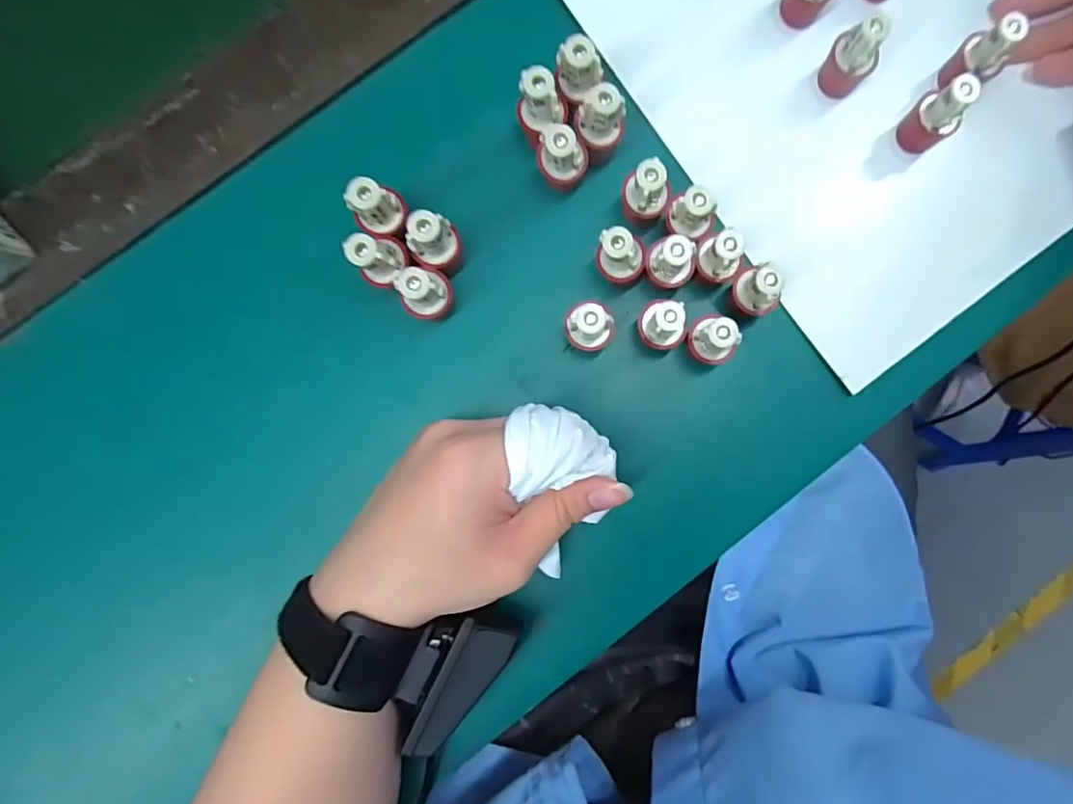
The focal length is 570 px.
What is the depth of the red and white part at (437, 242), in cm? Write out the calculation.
Opposite edges: (433, 211), (433, 270)
Actual size ≈ 2.8 cm
Size in pixels = 270 − 211 = 59 px
Distance from the camera = focal length × actual size ÷ size in pixels = 570 × 2.8 ÷ 59 = 27.1 cm
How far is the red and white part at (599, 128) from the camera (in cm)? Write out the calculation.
Opposite edges: (599, 83), (599, 164)
Actual size ≈ 3.9 cm
Size in pixels = 164 − 83 = 81 px
Distance from the camera = focal length × actual size ÷ size in pixels = 570 × 3.9 ÷ 81 = 27.4 cm
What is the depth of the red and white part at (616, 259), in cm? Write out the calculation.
Opposite edges: (619, 225), (619, 286)
Actual size ≈ 2.9 cm
Size in pixels = 286 − 225 = 61 px
Distance from the camera = focal length × actual size ÷ size in pixels = 570 × 2.9 ÷ 61 = 27.1 cm
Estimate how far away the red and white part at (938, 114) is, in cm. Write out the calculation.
Opposite edges: (976, 76), (903, 150)
Actual size ≈ 5.2 cm
Size in pixels = √((976 − 903)² + (150 − 76)²) = 104 px
Distance from the camera = focal length × actual size ÷ size in pixels = 570 × 5.2 ÷ 104 = 28.5 cm
